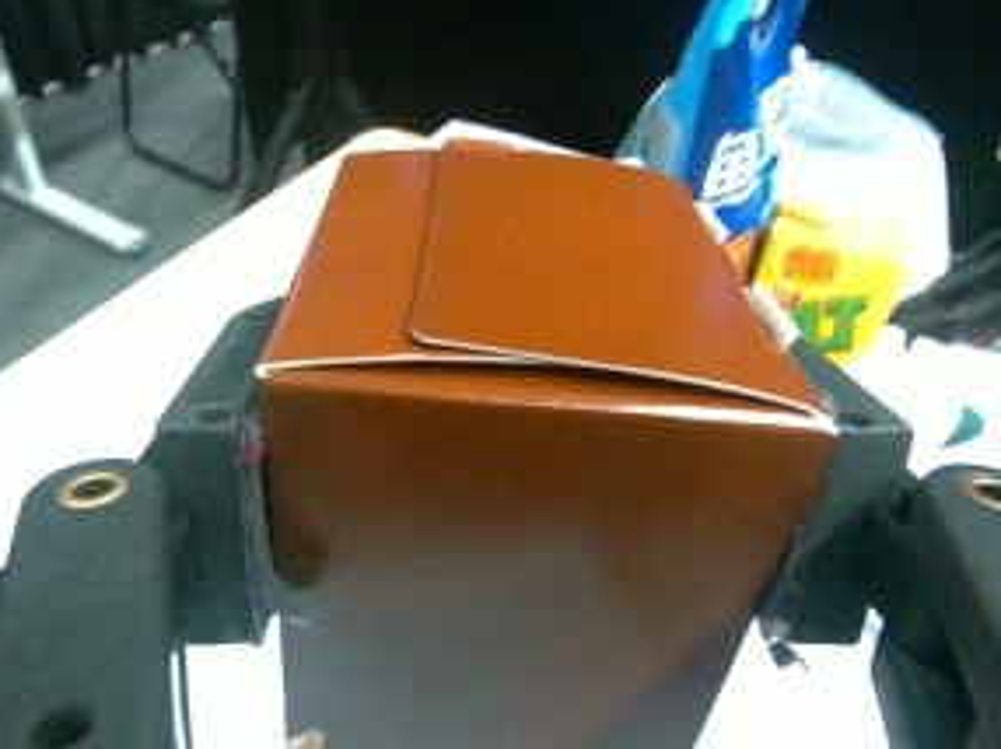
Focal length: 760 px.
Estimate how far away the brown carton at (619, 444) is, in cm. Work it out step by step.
Physical size: about 5.5 cm
Endpoints: (264, 444), (831, 444)
Size in pixels = 831 - 264 = 567 px
Distance from the camera = focal length * physical size / size in pixels = 760 * 5.5 / 567 = 7.4 cm
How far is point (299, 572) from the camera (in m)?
0.083
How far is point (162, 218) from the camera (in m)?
1.726
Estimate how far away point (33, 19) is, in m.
2.122
